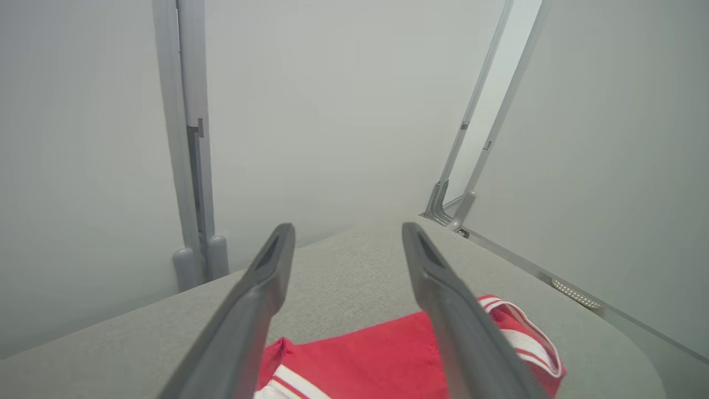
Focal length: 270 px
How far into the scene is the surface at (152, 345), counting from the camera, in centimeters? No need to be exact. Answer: 25 centimeters.
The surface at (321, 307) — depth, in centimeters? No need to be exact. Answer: 34 centimeters.
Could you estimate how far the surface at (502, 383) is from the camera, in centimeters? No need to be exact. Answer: 5 centimeters.
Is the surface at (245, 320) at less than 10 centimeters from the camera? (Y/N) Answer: Y.
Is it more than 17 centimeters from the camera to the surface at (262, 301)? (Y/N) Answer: N.
